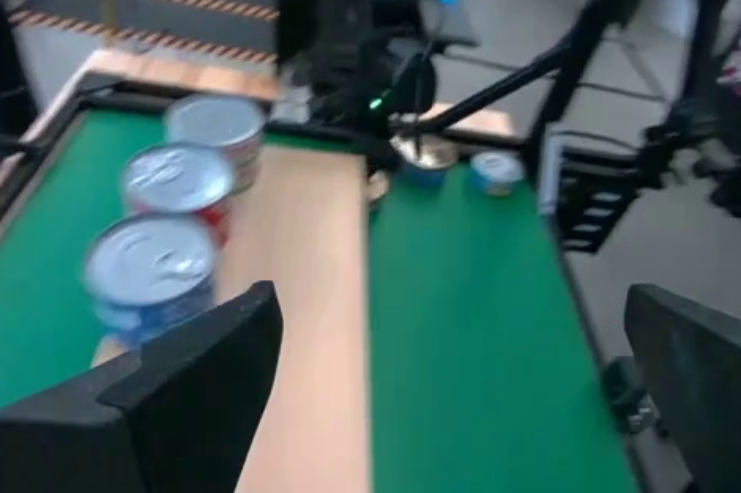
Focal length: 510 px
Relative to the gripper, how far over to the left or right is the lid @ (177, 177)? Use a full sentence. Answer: Laterally, the lid @ (177, 177) lies away from the gripper tips by 204 millimeters left.
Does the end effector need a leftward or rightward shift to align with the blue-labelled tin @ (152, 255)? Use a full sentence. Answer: In this image, the blue-labelled tin @ (152, 255) sits on the gripper's left.
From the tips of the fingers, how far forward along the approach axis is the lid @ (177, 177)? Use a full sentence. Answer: In the pointing direction, the distance still to close between the jaws and the lid @ (177, 177) is 308 millimeters.
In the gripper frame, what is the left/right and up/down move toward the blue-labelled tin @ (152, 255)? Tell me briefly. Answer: You'd move 193 millimeters left and 93 millimeters down.
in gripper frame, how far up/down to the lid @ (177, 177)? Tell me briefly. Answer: The gripper should go 58 millimeters down.
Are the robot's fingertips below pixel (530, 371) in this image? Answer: No.
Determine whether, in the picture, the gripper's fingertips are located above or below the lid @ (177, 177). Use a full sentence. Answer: In the picture, the gripper's fingertips are below the lid @ (177, 177).
